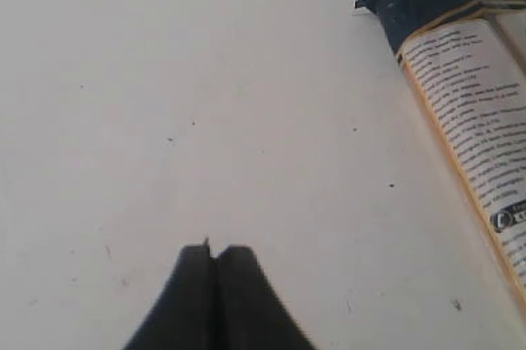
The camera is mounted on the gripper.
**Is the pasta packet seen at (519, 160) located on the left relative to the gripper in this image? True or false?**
False

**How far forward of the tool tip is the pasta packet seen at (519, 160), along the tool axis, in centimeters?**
14.5 centimeters

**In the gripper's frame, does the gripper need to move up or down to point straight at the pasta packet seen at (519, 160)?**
Down

